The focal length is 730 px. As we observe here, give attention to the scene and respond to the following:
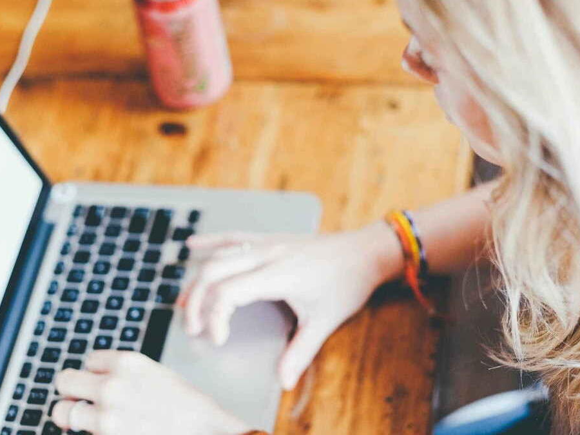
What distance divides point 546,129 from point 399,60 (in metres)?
0.47

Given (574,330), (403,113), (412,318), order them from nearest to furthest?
(574,330) → (412,318) → (403,113)

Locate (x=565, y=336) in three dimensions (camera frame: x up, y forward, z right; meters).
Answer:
(-0.09, 0.57, 0.22)

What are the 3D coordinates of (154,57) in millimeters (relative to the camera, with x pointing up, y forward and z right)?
(179, 815, -152)

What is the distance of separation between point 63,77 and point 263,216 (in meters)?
0.36

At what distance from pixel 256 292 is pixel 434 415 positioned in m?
0.19

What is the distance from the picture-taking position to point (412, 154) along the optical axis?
812 mm

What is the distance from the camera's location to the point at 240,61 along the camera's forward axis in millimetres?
910

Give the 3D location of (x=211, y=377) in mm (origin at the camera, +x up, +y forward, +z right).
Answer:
(-148, 671, -73)

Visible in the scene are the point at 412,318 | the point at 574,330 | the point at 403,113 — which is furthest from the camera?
the point at 403,113

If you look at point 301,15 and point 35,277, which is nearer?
point 35,277

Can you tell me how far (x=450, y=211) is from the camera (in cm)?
74

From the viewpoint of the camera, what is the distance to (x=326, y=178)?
809mm

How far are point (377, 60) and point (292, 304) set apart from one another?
1.14ft

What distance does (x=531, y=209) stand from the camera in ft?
1.59

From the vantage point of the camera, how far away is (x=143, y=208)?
772 millimetres

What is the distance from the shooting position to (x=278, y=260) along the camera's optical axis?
708 mm

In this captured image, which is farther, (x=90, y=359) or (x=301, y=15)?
(x=301, y=15)

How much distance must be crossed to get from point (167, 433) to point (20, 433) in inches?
5.3

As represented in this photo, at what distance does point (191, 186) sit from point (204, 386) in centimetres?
24

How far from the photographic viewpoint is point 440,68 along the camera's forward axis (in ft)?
1.64

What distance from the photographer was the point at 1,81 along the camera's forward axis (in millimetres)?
954

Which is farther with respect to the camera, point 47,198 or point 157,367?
point 47,198
